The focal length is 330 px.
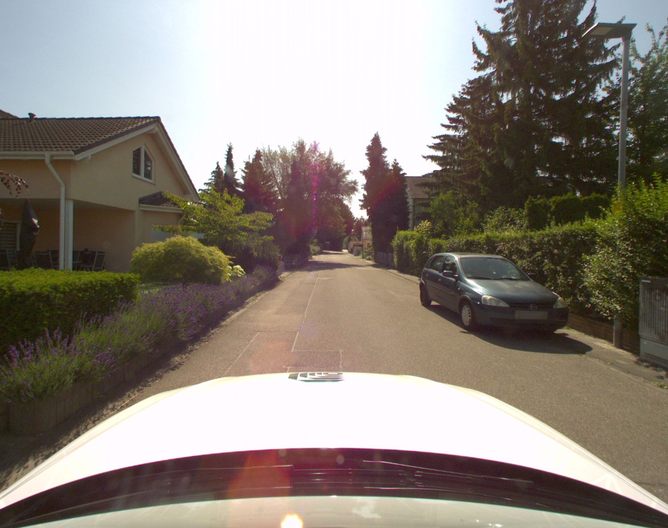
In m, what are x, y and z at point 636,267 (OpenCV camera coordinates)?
(4.44, 0.03, 5.28)

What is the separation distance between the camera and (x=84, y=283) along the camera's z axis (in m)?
3.38

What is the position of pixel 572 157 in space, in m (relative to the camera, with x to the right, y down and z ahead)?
(12.90, -5.79, 18.86)

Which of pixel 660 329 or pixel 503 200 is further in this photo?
pixel 503 200

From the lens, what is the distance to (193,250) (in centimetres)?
714

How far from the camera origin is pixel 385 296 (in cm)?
1016

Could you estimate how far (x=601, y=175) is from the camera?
18.3 metres

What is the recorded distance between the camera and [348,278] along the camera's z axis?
15120mm

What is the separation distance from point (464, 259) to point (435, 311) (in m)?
1.76

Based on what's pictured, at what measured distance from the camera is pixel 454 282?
7.16 meters

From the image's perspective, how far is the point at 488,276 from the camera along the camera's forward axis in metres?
6.88

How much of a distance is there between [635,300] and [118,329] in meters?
6.92

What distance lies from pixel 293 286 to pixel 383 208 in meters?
20.4

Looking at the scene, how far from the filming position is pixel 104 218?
40.4 ft

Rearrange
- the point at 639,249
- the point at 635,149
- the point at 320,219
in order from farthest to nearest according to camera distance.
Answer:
1. the point at 320,219
2. the point at 635,149
3. the point at 639,249

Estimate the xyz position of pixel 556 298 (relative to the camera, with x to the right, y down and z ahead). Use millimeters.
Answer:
(3798, 569, 6078)

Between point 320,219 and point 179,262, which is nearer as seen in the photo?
point 179,262

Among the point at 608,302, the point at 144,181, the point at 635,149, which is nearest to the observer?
the point at 608,302

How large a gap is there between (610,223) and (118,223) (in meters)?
14.4

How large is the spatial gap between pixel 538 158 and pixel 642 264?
1502cm

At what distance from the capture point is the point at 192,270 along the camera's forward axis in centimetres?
709

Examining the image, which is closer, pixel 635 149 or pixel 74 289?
pixel 74 289

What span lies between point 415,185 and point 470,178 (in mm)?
15495
